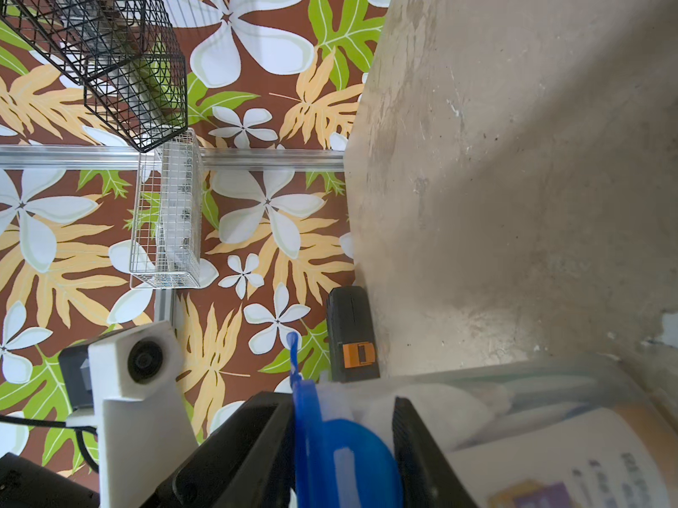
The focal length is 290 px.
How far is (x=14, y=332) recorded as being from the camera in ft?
1.838

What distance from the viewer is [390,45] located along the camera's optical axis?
14.75 inches

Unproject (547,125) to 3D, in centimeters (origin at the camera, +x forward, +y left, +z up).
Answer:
(16.0, -11.8, 6.8)

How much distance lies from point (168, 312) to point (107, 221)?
243mm

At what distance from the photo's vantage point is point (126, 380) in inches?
5.60

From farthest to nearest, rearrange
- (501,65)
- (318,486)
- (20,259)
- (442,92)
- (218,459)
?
(20,259), (442,92), (501,65), (218,459), (318,486)

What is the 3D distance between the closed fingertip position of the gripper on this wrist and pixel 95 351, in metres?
0.126

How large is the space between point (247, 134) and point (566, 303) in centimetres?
65.4

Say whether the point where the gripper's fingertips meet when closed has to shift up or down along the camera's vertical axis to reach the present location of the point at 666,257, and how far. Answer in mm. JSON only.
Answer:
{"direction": "up", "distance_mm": 49}

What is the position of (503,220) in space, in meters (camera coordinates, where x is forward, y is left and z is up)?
(0.197, -0.115, 0.022)

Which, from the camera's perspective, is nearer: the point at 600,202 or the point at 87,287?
the point at 600,202

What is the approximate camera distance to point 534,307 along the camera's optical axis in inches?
6.90

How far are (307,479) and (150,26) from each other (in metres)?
0.516

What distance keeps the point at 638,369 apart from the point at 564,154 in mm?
102

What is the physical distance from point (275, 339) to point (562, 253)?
58.2 centimetres

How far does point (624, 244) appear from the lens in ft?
0.413

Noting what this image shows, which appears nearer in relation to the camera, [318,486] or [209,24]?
[318,486]

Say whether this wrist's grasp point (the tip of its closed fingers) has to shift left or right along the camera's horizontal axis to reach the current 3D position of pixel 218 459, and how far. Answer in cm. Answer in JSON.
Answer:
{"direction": "left", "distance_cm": 6.8}

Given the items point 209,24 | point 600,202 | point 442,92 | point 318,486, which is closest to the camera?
point 318,486

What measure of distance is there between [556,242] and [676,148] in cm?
6.1

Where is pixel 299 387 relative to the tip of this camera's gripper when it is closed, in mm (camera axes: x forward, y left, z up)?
(0, 15, 9)

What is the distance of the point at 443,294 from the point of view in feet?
0.913

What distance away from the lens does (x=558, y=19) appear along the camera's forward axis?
15.0 cm

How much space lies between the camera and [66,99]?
509 mm

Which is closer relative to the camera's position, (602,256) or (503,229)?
(602,256)

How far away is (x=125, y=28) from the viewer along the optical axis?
394 mm

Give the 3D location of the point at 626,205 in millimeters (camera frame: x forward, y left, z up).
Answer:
(125, -128, 20)
